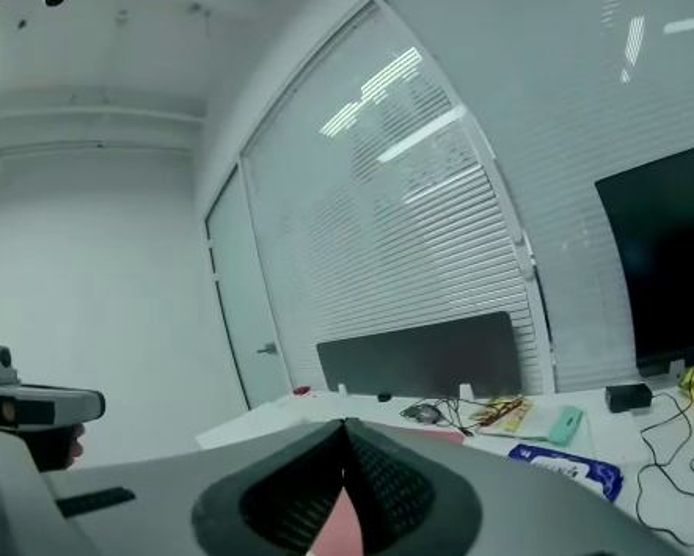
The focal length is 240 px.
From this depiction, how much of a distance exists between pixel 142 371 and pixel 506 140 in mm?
2530

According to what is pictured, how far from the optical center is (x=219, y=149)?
68.13 inches

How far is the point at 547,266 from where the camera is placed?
486mm

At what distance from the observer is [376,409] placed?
73.0 centimetres

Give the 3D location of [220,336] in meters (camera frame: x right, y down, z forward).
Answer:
(-1.143, 0.515, 1.945)

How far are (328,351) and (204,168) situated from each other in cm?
209.7

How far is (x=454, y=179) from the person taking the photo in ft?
2.102

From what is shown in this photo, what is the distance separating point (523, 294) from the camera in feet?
1.753

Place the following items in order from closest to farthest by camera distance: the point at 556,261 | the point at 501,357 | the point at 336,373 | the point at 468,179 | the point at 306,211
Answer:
the point at 556,261 < the point at 501,357 < the point at 468,179 < the point at 336,373 < the point at 306,211

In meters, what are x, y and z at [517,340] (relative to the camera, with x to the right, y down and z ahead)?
(0.461, 0.159, 0.544)

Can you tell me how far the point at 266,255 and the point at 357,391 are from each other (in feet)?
3.001

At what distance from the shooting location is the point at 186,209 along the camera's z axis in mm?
2116

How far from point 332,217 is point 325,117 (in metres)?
0.470

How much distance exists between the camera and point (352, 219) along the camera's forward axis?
91.0cm

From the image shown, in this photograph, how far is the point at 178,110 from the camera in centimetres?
182.7

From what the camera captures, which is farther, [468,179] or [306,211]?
[306,211]

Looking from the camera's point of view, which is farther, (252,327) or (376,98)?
(252,327)

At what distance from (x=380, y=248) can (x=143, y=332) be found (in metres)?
2.008

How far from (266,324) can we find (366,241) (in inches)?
35.26

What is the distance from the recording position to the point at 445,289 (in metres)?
0.684

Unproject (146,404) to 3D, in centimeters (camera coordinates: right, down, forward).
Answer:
(-161.9, 97.4, 140.2)

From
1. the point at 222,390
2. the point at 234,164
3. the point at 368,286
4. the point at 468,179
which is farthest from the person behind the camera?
the point at 222,390

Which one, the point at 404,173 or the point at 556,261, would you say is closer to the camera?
the point at 556,261
